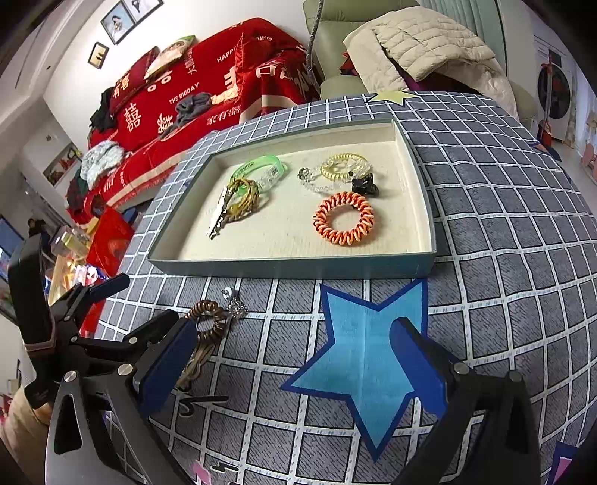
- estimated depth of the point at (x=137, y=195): 136.3 cm
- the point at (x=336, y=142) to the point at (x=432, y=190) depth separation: 8.8 cm
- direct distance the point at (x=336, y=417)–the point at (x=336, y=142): 31.2 cm
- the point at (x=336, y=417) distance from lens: 12.4 cm
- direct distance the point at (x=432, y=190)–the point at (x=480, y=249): 8.2 cm
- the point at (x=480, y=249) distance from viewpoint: 14.8 cm
